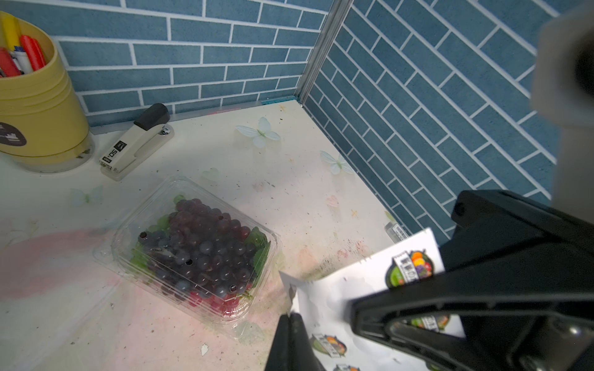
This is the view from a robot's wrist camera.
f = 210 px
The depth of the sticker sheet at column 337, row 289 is 9.4 cm.
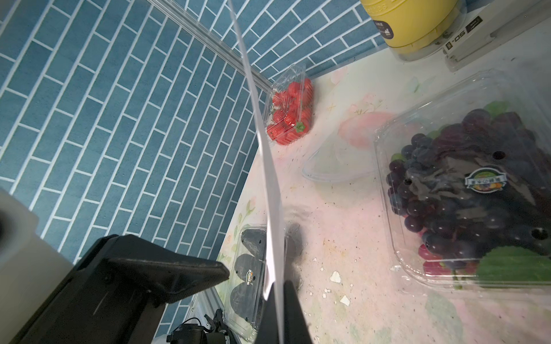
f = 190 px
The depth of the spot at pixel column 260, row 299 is 34.2 cm.
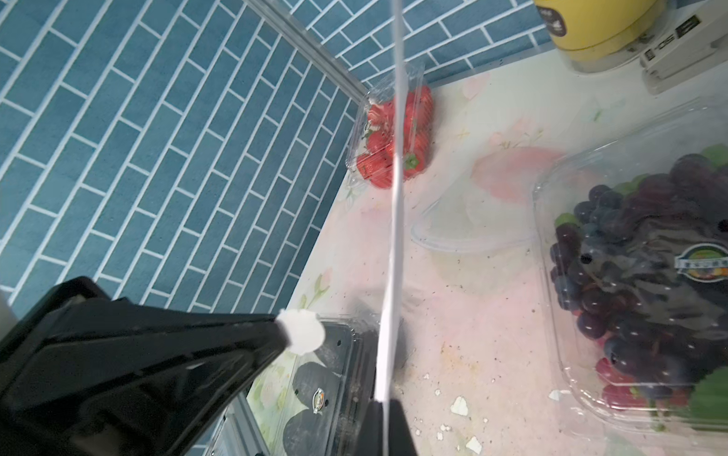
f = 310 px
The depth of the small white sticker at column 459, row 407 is 33.3 cm.
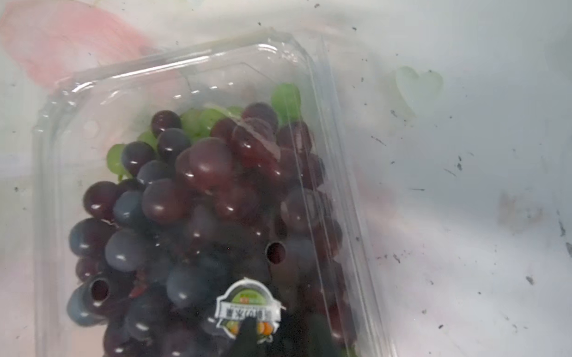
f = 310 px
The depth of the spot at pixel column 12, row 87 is 23.5 cm.
